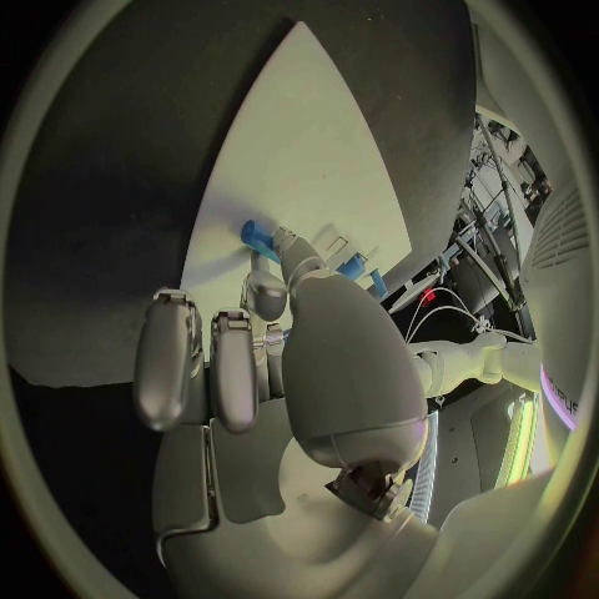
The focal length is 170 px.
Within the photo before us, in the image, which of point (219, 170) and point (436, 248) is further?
point (436, 248)

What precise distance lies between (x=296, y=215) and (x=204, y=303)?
11.9cm

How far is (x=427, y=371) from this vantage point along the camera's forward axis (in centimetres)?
29.5

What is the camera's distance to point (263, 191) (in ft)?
0.33

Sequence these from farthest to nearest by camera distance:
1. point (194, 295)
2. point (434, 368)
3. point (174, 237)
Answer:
point (434, 368)
point (194, 295)
point (174, 237)

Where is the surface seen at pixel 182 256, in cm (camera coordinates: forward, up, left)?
(10.9, 2.6, 8.5)

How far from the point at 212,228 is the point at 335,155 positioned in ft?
0.30

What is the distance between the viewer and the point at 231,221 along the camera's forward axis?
0.11 meters

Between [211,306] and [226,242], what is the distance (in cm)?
7.9

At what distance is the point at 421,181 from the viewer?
150mm

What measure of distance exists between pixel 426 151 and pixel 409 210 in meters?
0.08

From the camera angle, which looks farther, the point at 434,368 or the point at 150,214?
the point at 434,368

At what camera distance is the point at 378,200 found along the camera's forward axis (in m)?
0.15

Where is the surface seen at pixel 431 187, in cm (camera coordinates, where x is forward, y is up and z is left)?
(16.6, 12.2, -18.9)

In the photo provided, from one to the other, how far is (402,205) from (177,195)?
0.23 meters

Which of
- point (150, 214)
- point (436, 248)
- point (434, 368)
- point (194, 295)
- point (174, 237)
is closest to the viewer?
point (150, 214)

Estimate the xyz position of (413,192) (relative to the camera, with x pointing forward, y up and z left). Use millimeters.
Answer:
(162, 106, -149)

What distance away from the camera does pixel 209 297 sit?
159 mm

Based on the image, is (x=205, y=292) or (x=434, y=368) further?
(x=434, y=368)

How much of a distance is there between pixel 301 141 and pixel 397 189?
0.416ft

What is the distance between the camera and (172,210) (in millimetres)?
81

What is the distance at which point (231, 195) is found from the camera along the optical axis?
0.09 m

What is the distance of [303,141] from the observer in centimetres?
8.2
